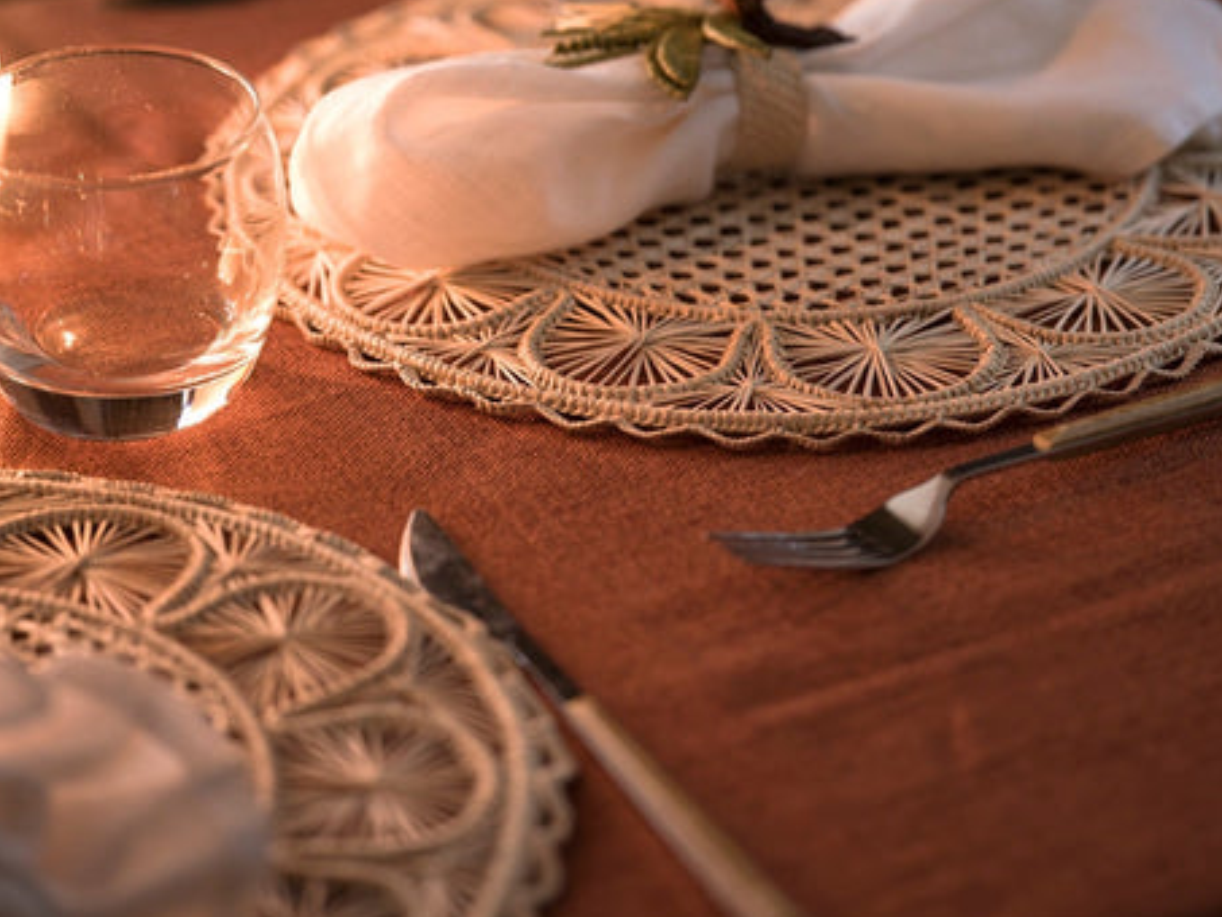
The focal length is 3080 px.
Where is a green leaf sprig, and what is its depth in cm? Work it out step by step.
Position in the image: (686, 31)
Endpoints: (551, 52), (842, 33)
Size in the image = √((842 − 551)² + (52 − 33)²) = 292 px
Physical size ≈ 9.0 cm
Distance = focal length × physical size ÷ size in the image = 3080 × 9.0 ÷ 292 = 94.9 cm
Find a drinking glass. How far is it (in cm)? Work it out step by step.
Position in the image: (114, 235)
Endpoints: (106, 49), (125, 438)
Size in the image = √((125 − 106)² + (438 − 49)²) = 389 px
Physical size ≈ 10.8 cm
Distance = focal length × physical size ÷ size in the image = 3080 × 10.8 ÷ 389 = 85.5 cm
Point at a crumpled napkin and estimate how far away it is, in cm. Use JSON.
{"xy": [905, 84], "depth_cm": 95.8}
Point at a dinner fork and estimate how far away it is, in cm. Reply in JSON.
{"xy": [1056, 443], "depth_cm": 83.4}
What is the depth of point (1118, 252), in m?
0.930
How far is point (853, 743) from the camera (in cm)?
75.4
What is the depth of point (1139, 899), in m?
0.714
